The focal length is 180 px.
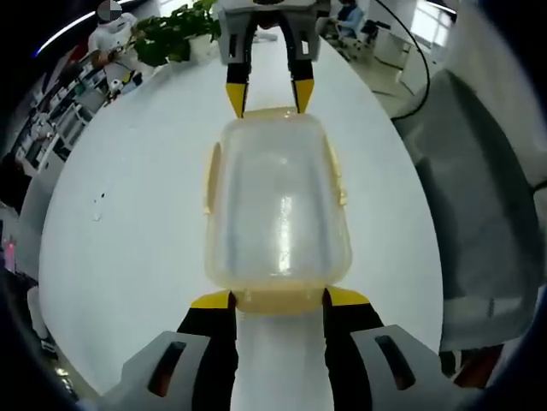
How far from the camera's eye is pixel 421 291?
16.0 centimetres

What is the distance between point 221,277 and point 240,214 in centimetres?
7.7

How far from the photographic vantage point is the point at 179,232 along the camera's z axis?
207 mm

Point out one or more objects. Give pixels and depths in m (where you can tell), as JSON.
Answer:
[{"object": "green plant", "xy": [175, 34]}, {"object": "white table", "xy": [128, 240], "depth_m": 0.203}]

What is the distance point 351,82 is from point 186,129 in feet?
1.29

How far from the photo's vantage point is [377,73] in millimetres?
1888

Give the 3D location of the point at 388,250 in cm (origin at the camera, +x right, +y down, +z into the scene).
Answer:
(13.5, 5.4, 18.7)

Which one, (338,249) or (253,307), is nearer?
(253,307)

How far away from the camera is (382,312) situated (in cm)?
15.8

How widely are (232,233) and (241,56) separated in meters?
0.19

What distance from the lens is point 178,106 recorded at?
0.33 m

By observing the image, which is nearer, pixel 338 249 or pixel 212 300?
pixel 212 300

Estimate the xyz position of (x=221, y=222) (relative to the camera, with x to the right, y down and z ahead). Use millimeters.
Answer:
(-66, 19, 206)

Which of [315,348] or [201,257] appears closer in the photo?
[315,348]

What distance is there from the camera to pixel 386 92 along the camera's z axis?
1632 mm

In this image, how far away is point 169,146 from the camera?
0.27 m

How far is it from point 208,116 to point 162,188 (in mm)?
165

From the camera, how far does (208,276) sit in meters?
0.18
